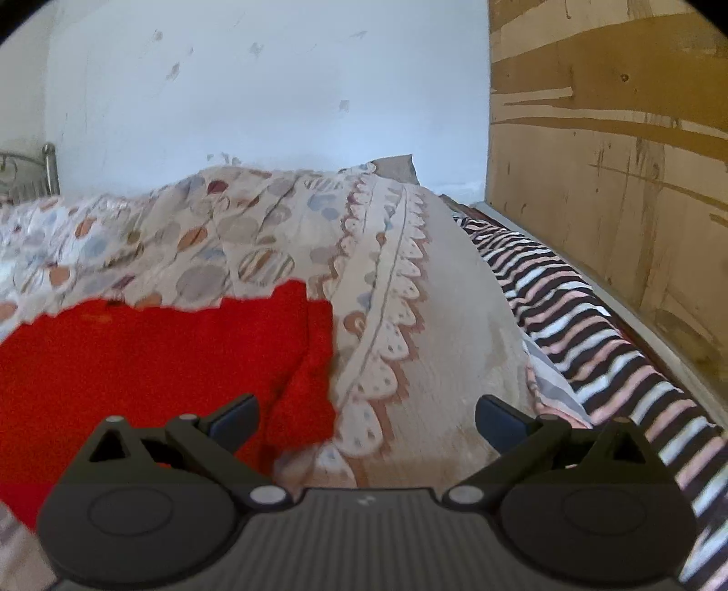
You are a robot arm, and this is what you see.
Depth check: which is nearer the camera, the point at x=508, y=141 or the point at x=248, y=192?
point at x=248, y=192
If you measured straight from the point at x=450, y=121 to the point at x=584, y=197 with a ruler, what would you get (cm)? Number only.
78.7
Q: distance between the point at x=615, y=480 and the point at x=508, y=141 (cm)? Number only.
131.1
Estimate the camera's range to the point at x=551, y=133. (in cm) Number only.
77.1
